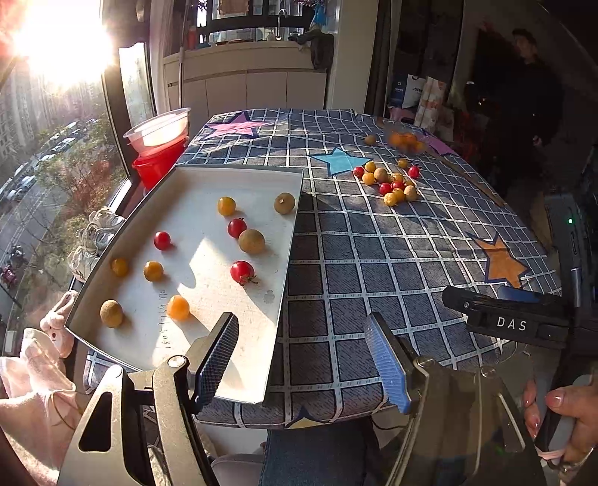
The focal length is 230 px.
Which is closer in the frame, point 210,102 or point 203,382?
point 203,382

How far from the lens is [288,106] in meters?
1.45

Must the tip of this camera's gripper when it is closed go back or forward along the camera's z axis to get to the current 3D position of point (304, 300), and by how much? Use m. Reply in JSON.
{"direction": "forward", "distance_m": 0.085}

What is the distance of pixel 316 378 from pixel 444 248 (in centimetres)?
23.8

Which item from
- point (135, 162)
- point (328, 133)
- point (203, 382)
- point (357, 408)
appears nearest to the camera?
point (203, 382)

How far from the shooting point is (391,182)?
0.36 meters

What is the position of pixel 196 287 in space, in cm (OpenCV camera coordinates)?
(-10.3, 3.1, 20.9)

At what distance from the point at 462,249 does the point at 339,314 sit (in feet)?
0.71

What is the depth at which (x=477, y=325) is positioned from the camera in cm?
11.2

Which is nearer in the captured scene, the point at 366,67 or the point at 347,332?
the point at 347,332

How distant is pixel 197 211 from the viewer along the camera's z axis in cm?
28.6

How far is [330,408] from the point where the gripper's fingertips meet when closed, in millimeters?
88

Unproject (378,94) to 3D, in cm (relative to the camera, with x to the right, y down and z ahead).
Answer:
(59.1, -122.9, 138.0)

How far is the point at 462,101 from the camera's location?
1796 millimetres

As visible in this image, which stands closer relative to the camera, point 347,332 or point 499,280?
point 347,332

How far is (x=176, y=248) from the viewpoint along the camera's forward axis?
0.786 feet

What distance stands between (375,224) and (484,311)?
0.20 meters

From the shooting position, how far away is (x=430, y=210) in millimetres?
329

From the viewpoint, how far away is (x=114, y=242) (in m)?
0.20

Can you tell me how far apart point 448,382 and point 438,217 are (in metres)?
0.33

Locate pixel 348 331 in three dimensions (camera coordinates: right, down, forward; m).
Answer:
(0.042, 0.068, 0.195)

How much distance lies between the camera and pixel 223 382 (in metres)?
0.15

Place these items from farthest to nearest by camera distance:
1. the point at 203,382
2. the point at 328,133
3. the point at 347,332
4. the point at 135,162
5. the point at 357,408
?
the point at 135,162 > the point at 328,133 > the point at 347,332 > the point at 357,408 > the point at 203,382

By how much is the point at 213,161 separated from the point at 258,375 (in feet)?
1.26

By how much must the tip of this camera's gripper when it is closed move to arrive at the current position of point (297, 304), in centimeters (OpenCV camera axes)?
(-0.3, 1.1, 8.2)

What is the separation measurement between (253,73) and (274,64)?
0.528 feet

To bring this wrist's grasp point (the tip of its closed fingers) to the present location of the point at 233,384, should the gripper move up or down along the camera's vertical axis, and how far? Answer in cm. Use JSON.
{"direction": "down", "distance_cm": 6.6}
